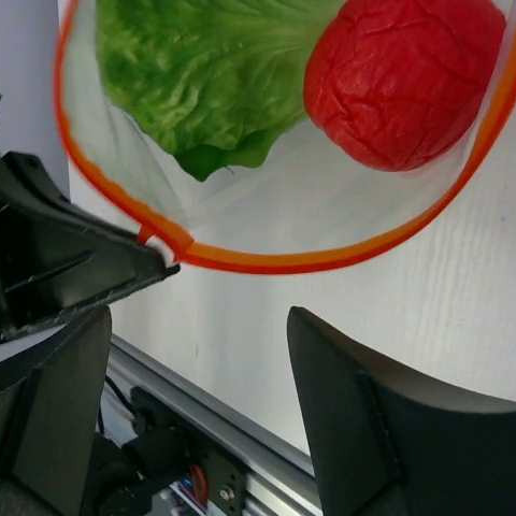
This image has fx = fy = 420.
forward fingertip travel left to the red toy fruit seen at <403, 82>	0.064 meters
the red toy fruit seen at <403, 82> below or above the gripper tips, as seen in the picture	above
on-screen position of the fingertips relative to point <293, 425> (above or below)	above
